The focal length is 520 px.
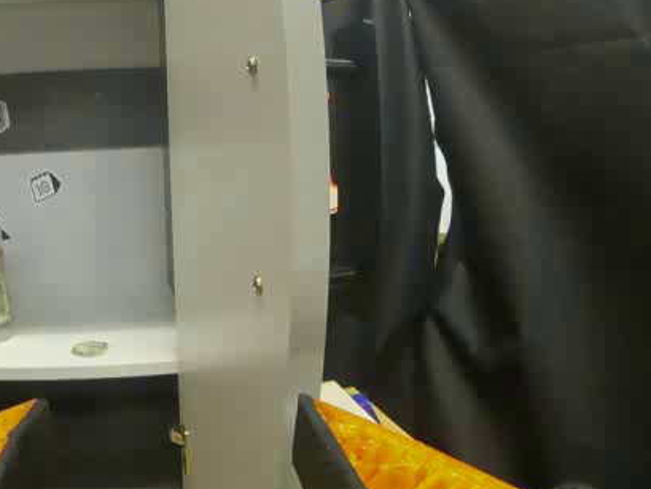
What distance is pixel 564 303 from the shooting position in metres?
0.828

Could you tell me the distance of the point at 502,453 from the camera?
3.136ft

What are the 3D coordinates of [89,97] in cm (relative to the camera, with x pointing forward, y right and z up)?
(55.9, -29.1, 21.0)

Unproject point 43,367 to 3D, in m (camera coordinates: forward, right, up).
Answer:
(0.384, -0.239, -0.131)

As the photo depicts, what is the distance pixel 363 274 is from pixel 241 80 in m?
0.923

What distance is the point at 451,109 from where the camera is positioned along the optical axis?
103.2cm

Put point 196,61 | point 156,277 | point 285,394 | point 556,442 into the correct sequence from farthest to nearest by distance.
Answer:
point 556,442 → point 156,277 → point 196,61 → point 285,394

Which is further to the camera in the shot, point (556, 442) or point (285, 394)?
point (556, 442)

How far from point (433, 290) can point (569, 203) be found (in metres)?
0.443

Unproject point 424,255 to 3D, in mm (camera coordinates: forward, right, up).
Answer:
(1152, 229, -32)

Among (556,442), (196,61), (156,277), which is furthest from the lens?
(556,442)

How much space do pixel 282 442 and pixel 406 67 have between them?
1062mm

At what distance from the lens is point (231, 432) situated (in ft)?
0.858

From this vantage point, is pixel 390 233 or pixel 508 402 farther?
pixel 390 233

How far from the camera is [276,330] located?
0.183m

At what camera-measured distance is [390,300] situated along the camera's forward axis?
3.730 ft

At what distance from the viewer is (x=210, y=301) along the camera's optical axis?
0.284m

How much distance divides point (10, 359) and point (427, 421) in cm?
100.9

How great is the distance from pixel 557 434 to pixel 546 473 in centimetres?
10.6

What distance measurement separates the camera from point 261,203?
0.189 meters

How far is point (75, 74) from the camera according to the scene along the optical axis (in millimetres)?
545

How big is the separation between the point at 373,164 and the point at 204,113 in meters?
0.837
